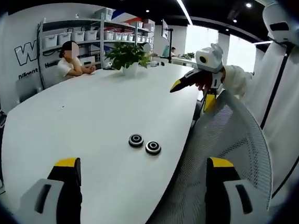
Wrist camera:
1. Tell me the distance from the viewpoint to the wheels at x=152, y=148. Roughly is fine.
0.29 m.
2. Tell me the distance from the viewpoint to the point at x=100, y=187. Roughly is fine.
0.19 m.
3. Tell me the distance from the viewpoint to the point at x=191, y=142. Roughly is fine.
0.35 m.
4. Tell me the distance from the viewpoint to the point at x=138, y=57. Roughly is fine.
0.85 m.
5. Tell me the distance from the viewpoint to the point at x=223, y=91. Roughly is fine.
0.32 m.
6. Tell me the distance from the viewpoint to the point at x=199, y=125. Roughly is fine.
0.36 m.
